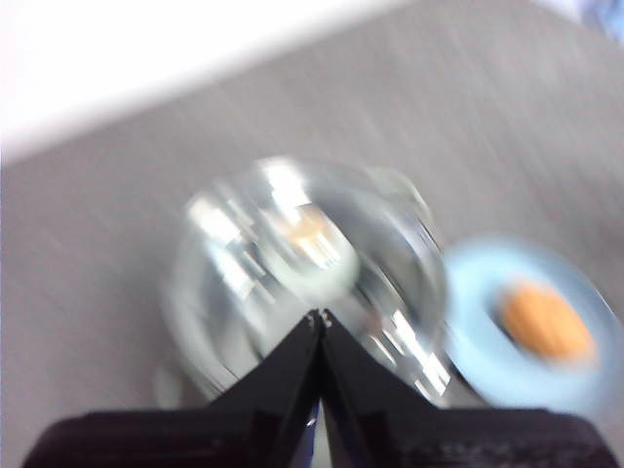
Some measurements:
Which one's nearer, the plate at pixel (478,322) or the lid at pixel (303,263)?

lid

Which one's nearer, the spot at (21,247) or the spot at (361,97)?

spot at (21,247)

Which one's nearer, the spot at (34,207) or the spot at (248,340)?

spot at (248,340)

